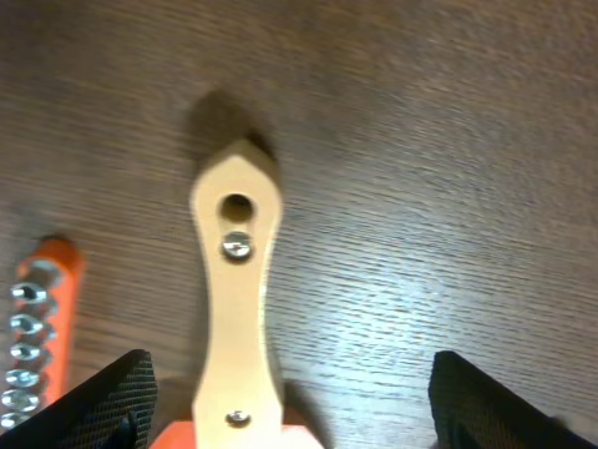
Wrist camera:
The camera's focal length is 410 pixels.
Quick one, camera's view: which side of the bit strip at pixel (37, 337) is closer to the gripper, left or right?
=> right
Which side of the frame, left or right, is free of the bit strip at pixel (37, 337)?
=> right
